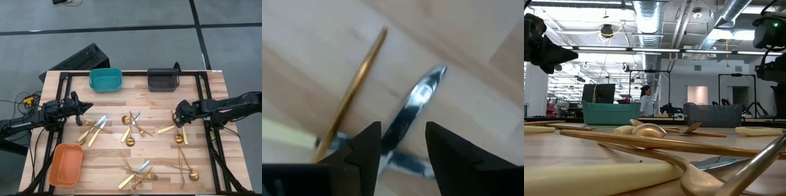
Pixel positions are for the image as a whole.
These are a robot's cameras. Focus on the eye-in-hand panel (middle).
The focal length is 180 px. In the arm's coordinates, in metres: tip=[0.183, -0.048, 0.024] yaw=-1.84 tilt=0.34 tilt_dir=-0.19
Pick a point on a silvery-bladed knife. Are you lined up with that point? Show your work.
Silvery-bladed knife: at (414, 103)
Where the gripper would land: (403, 120)
Error right in the picture ≈ 0.009 m
Error up in the picture ≈ 0.013 m
Picture right, in the arm's axes = (cos(yaw), sin(yaw)) = (cos(-1.84), sin(-1.84)) = (-0.266, -0.964)
Picture up, in the arm's axes = (-sin(yaw), cos(yaw)) = (0.964, -0.266)
Move = error right * picture right + error up * picture up = 0.009 * (-0.266, -0.964) + 0.013 * (0.964, -0.266) = (0.010, -0.012) m
New position = tip + move = (0.183, -0.048) + (0.010, -0.012) = (0.193, -0.060) m
Length of the move = sqrt(0.010^2 + (-0.012)^2) = 0.016 m
Lined up (within 0.02 m)? 0.016 < 0.02, so yes
